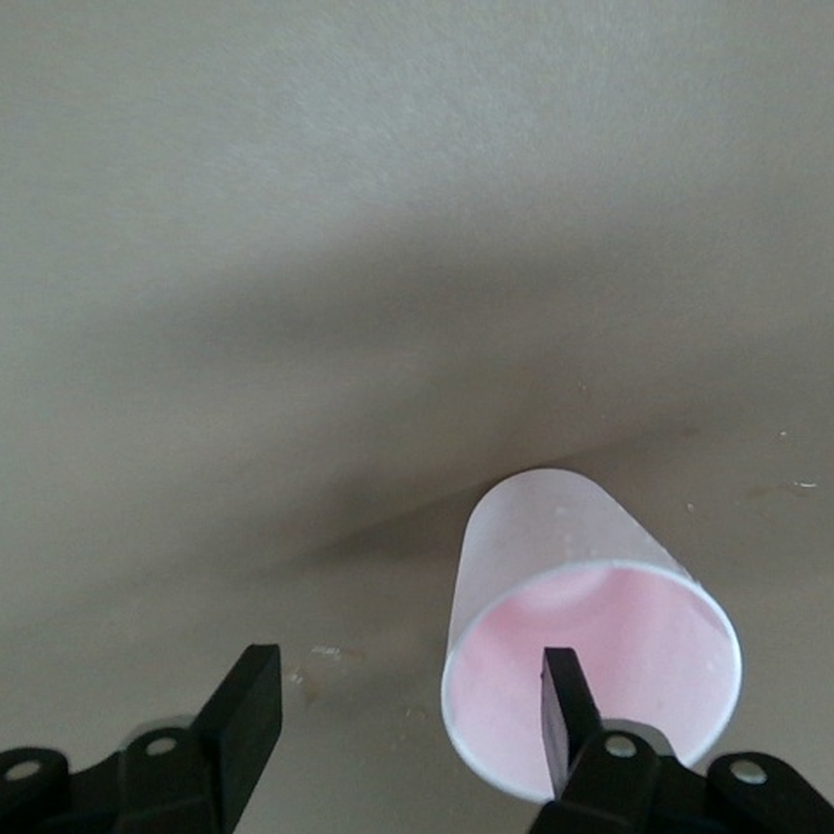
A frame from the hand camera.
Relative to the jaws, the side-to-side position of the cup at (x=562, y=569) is 1.4 inches right.
